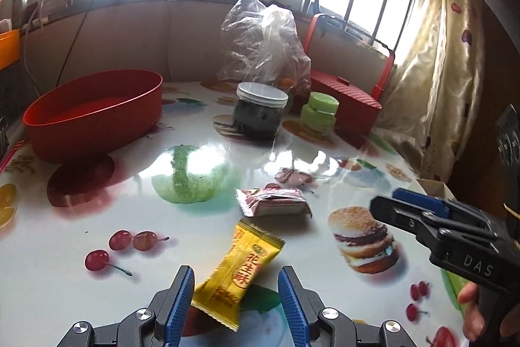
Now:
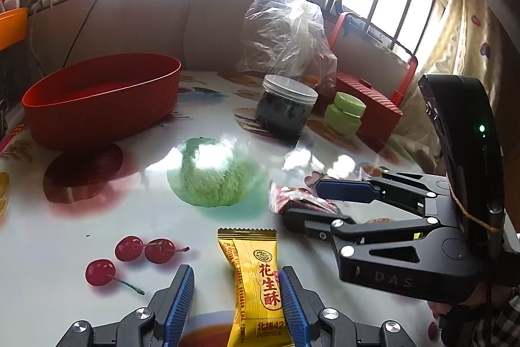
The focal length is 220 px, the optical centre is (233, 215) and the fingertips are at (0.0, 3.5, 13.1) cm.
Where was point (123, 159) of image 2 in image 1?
[114, 168]
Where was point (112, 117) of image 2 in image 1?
[103, 132]
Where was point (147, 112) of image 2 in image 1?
[135, 126]
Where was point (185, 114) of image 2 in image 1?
[168, 125]
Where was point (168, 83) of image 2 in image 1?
[152, 98]
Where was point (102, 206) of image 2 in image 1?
[97, 208]
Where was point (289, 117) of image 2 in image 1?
[263, 120]
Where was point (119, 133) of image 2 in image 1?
[110, 145]
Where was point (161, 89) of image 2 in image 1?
[145, 104]
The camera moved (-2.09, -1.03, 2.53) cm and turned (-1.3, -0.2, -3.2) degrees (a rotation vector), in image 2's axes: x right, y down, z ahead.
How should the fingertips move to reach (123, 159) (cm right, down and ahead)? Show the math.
Match in image 1: (114, 168)
Lens distortion: too large to triangulate
Estimated depth ~ 17.4 cm
Right of the camera ~ -9.9 cm
Down from the camera ~ -5.0 cm
Offset = (right, down, depth) - fingertips = (-9.9, -5.0, 17.4) - (0.0, 3.5, 13.1) = (-9.9, -8.5, 4.3) cm
Between the fingers? no
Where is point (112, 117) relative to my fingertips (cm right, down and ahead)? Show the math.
Match in image 1: (103, 132)
Lens distortion: too large to triangulate
Estimated depth ~ 16.5 cm
Right of the camera ~ -11.2 cm
Down from the camera ~ -9.0 cm
Offset = (right, down, depth) - fingertips = (-11.2, -9.0, 16.5) - (0.0, 3.5, 13.1) = (-11.2, -12.5, 3.4) cm
Between the fingers? no
